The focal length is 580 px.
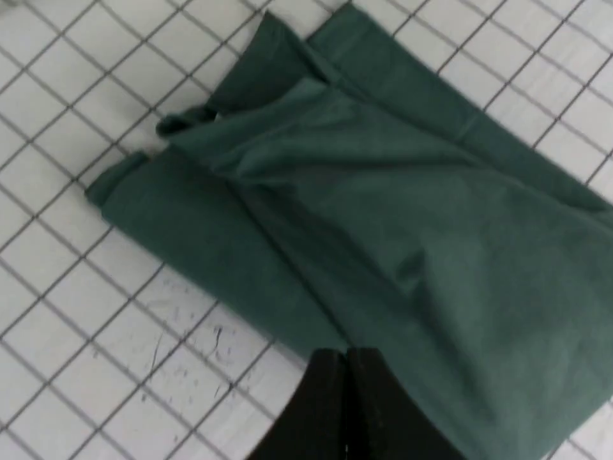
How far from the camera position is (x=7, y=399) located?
347 millimetres

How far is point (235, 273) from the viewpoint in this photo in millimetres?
351

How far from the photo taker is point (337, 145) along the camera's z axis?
1.217 feet

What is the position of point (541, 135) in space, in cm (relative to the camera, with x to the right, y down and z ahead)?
(15.7, -6.3, 38.3)

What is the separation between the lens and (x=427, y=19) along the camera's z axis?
0.406 metres

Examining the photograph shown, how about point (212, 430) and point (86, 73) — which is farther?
point (86, 73)

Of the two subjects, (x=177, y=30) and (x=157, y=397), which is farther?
(x=177, y=30)

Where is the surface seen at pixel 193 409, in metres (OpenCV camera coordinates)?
(-0.067, 0.106, 0.342)

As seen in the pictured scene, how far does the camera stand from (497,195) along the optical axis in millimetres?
362

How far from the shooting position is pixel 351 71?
39.3 centimetres

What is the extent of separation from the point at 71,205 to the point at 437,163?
0.235 metres

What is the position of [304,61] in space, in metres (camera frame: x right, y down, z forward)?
(-0.001, -0.114, 0.394)

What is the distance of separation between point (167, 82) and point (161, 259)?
124 millimetres

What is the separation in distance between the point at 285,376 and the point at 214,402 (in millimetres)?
44

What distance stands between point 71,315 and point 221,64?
19.0cm

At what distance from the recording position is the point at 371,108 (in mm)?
382

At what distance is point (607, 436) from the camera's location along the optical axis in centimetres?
33.0

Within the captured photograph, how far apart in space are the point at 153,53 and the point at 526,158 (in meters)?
0.260

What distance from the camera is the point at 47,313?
1.179ft

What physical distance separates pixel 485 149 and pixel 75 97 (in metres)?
0.274
